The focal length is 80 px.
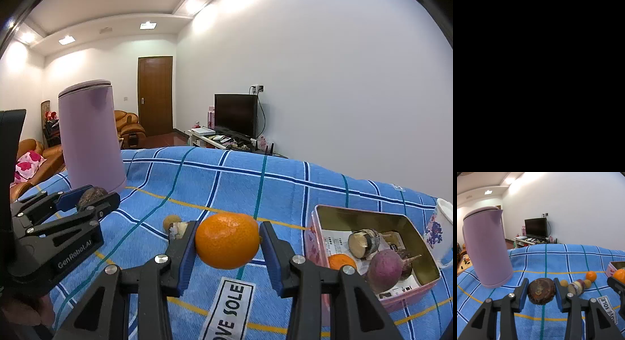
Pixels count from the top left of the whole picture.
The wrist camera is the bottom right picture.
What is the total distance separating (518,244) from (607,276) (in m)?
2.32

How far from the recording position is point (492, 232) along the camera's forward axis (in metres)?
0.17

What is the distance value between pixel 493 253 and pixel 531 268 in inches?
5.65

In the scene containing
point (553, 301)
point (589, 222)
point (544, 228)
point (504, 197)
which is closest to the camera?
point (553, 301)

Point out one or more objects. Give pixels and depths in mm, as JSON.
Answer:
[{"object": "dark round fruit", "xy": [541, 291], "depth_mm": 89}, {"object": "blue cloth", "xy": [575, 262], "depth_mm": 271}, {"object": "TV", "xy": [536, 228], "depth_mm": 1839}]

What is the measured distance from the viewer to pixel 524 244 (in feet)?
6.84

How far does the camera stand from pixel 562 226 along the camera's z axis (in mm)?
1464

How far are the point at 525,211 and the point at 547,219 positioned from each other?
916 millimetres

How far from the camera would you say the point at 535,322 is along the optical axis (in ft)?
0.37

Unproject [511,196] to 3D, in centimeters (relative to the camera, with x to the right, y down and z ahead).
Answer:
(-122.9, -252.3, 243.0)

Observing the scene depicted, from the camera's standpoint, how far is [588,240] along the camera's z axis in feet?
3.85

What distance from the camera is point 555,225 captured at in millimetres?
1574

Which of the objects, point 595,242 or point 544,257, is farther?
point 595,242

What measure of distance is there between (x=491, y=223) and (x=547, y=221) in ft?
5.22

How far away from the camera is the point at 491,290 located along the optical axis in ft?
0.61

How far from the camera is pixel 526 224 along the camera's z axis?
2.05 metres

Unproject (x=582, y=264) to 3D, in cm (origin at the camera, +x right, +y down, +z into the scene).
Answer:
(15.2, 3.2, 26.3)

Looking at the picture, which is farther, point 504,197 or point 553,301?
point 504,197
